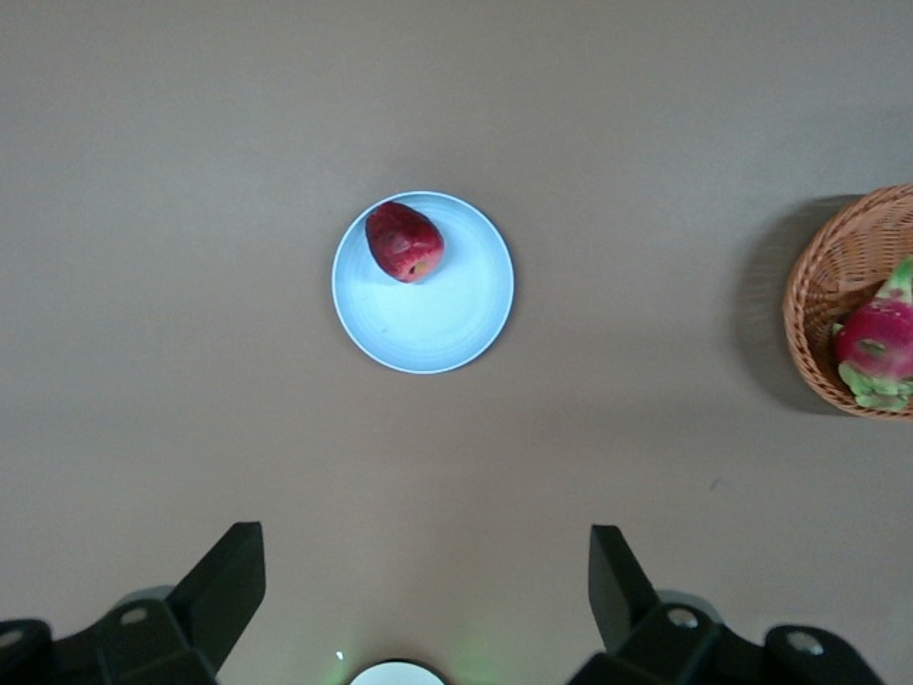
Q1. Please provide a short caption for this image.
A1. Red fruit on a blue plate near a wicker basket

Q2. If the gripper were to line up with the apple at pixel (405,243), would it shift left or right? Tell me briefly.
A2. To grasp the apple at pixel (405,243), the jaws have to slide left.

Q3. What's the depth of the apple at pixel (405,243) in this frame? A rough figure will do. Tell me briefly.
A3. The camera is separated from the apple at pixel (405,243) by 21 inches.

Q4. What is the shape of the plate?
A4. Round

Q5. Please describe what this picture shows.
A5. A dark red fruit rests on a light blue plate on a plain greyish surface, with a wicker basket holding a pink and green dragon fruit at the right and black gripper fingers at the bottom.

